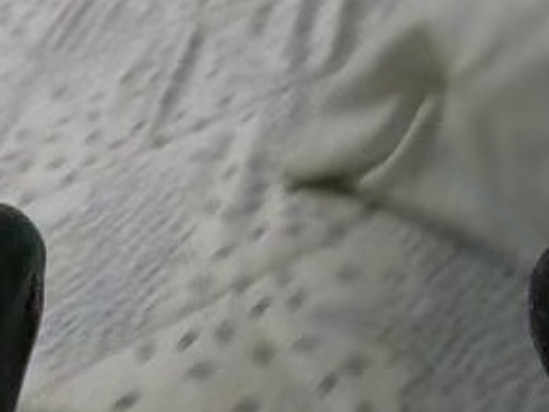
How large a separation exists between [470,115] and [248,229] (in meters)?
0.104

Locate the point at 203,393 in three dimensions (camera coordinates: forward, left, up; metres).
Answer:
(0.272, 0.025, -0.065)

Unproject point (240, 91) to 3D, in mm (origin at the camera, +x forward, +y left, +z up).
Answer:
(403, 18, 58)

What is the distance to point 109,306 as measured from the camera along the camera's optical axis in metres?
0.304

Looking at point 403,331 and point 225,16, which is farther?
point 225,16

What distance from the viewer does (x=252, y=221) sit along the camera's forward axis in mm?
330

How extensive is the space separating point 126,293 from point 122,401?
0.162 ft

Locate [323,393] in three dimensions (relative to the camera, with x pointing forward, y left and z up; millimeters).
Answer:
(267, -16, -64)

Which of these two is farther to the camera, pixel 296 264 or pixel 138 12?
pixel 138 12

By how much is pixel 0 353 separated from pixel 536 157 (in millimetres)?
209

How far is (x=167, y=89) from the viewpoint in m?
0.410

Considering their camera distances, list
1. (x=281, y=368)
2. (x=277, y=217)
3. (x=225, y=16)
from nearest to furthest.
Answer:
(x=281, y=368), (x=277, y=217), (x=225, y=16)

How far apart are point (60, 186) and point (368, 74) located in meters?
0.152

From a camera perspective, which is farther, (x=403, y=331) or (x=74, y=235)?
(x=74, y=235)

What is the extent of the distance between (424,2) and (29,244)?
21.2 centimetres

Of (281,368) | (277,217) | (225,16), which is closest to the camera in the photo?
(281,368)

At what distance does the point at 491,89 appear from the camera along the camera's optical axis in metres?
0.260

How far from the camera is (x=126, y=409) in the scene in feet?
0.887

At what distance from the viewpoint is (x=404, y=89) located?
0.292 meters

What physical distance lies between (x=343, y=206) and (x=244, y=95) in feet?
0.321

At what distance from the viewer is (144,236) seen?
1.084 feet

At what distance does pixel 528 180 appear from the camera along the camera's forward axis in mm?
266

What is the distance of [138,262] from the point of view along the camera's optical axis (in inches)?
12.56
